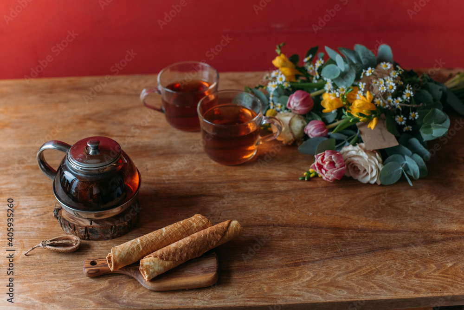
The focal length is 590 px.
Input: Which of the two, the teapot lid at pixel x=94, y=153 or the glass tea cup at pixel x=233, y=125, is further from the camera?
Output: the glass tea cup
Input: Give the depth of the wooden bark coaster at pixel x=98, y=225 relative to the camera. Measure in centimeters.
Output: 74.2 centimeters
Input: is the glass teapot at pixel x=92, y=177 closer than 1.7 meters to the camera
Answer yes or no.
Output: yes
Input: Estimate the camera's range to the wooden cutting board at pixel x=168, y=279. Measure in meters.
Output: 0.698 meters
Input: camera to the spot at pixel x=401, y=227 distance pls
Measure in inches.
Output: 30.5 inches
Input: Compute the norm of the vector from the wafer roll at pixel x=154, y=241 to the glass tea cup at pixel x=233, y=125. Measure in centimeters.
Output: 20.5 centimeters
